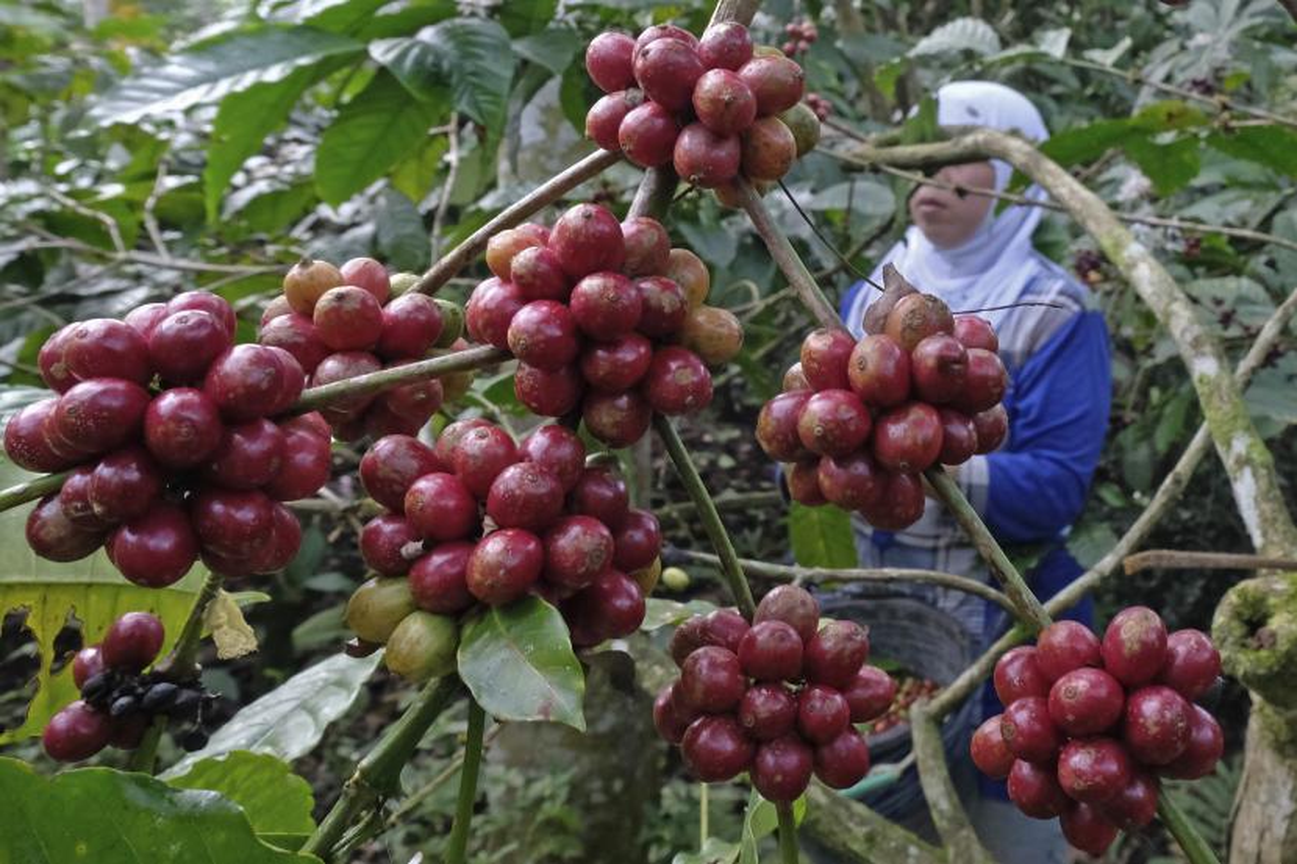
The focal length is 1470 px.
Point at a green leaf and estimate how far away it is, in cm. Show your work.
Pixel: (221, 71)
Endpoints: (89, 114), (358, 42)
Span in the image = √((358 - 89)² + (114 - 42)²) = 278 px
True span ≈ 15.0 cm
Distance = focal length · true span / span in the image = 1470 · 15.0 / 278 = 79.3 cm
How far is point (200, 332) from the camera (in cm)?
41.4
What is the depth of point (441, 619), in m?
0.428
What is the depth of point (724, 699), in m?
0.453
